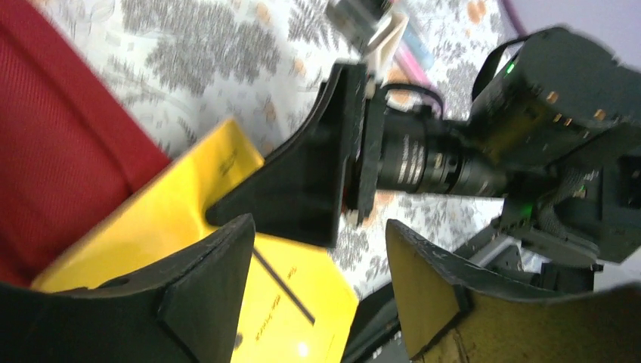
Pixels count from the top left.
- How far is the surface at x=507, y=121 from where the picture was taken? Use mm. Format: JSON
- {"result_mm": 165}
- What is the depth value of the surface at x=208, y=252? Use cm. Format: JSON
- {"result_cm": 10.0}
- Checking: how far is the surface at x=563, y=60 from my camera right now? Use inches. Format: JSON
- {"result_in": 6.0}
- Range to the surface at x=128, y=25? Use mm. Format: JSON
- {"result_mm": 239}
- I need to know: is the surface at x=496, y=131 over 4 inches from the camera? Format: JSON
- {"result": true}
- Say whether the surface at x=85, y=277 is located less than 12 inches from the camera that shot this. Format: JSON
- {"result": true}
